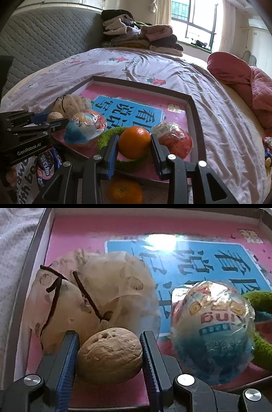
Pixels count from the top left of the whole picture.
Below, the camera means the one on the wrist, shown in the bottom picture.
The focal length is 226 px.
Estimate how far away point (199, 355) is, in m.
0.106
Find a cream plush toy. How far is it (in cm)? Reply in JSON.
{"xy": [111, 284], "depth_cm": 13.2}
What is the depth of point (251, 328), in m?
0.108
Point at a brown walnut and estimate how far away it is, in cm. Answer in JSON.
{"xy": [110, 356], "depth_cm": 9.8}
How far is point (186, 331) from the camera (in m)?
0.115
